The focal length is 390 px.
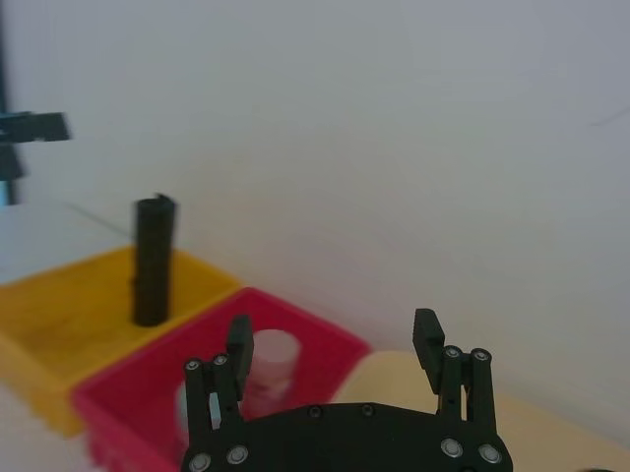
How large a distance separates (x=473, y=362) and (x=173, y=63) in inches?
19.62

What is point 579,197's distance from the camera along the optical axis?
1.137 ft

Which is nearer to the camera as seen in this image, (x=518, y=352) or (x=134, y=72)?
(x=518, y=352)

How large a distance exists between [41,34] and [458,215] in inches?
25.34

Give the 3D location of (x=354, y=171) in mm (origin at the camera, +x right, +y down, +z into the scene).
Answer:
(43, -73, 436)

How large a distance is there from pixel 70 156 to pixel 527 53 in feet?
2.139

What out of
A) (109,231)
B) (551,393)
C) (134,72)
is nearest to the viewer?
(551,393)

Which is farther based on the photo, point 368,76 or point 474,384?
point 368,76

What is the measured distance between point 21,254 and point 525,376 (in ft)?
2.231

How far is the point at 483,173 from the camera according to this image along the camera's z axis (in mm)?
378

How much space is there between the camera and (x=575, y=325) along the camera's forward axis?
0.382m

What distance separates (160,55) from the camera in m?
0.492

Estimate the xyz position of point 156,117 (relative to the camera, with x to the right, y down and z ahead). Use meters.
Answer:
(-0.218, -0.161, 0.522)

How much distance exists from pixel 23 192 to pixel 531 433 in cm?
86.2

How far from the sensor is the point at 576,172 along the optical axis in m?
0.341

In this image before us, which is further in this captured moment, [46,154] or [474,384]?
[46,154]

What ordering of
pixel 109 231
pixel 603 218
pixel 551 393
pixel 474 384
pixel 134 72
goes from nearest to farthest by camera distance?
1. pixel 474 384
2. pixel 603 218
3. pixel 551 393
4. pixel 134 72
5. pixel 109 231

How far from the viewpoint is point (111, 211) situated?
0.620 meters

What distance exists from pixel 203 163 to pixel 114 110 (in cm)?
16.3

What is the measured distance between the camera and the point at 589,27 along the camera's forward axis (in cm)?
30.5

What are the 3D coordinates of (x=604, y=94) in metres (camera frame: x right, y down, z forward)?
(0.236, -0.116, 0.314)

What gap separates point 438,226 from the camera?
414 millimetres

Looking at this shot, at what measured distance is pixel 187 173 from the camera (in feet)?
1.738
